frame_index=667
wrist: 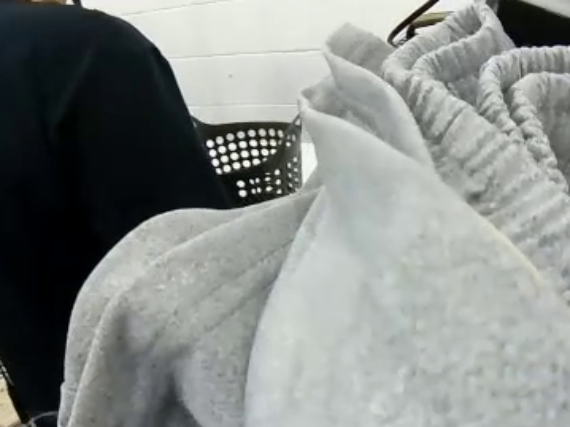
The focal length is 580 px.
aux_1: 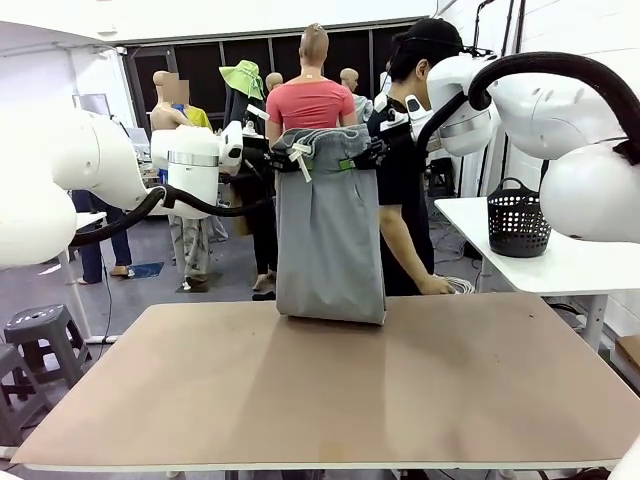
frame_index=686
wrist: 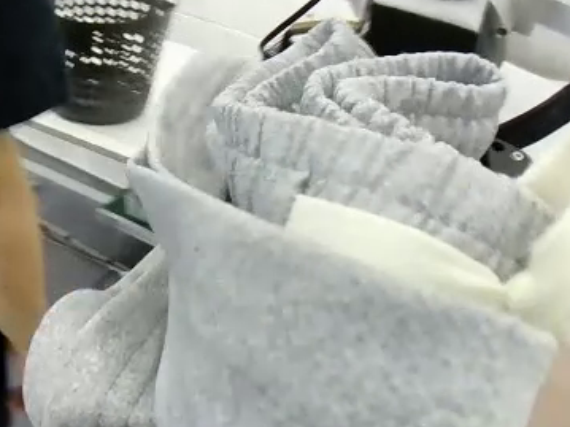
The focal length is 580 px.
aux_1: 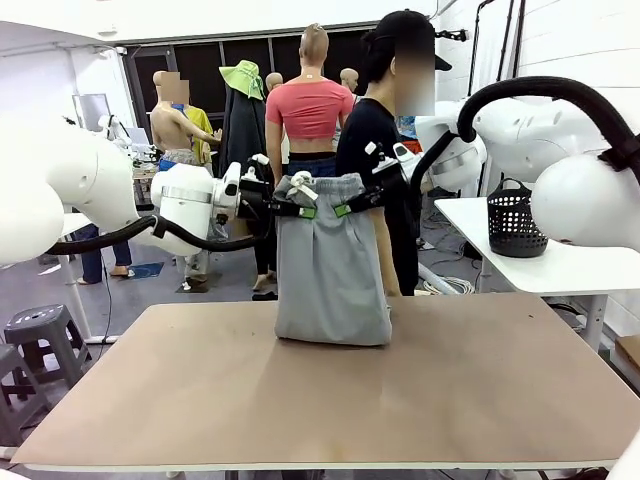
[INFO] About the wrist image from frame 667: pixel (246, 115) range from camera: 1.9 m
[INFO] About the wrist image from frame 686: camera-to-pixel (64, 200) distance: 1.9 m
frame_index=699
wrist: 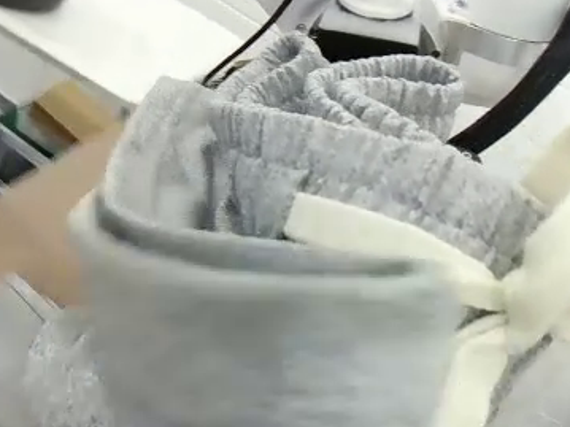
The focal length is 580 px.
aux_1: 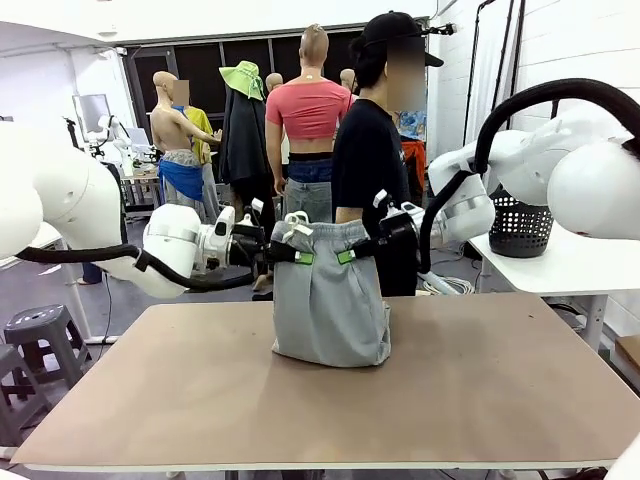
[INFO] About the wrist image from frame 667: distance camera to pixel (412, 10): 1.5 m
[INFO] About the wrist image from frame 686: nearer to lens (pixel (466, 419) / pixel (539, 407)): Pixel (466, 419)
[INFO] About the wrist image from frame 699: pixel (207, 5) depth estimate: 1.6 m
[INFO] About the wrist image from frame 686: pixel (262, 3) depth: 1.6 m
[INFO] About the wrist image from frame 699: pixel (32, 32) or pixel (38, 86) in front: Pixel (32, 32)
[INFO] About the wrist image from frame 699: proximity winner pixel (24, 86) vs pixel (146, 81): Pixel (146, 81)
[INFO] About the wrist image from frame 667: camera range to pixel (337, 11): 1.6 m
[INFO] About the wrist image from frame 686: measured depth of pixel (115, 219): 1.7 m
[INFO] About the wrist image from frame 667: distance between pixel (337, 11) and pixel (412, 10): 0.2 m
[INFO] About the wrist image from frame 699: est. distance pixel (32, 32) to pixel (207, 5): 0.9 m
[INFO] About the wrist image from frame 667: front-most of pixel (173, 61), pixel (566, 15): Pixel (566, 15)
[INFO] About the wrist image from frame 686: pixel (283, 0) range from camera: 1.6 m
